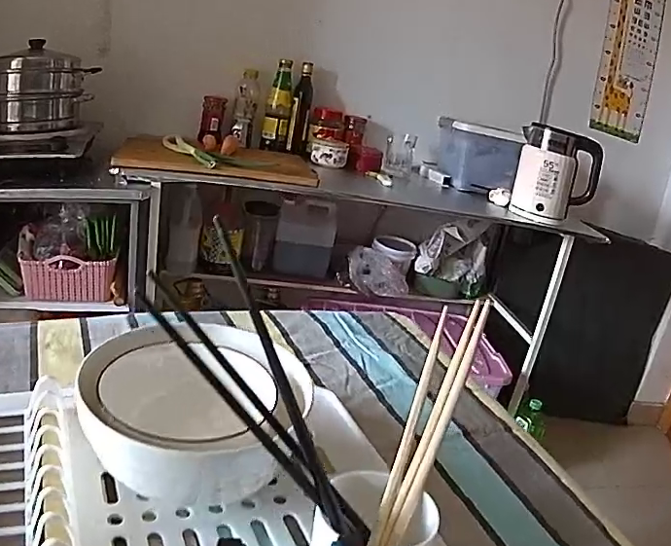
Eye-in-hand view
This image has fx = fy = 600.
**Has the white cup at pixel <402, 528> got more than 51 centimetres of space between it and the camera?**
no

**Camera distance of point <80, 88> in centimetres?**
about 127.7 centimetres

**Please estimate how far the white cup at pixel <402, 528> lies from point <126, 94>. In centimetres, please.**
about 150.3 centimetres

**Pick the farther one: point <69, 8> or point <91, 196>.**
point <69, 8>

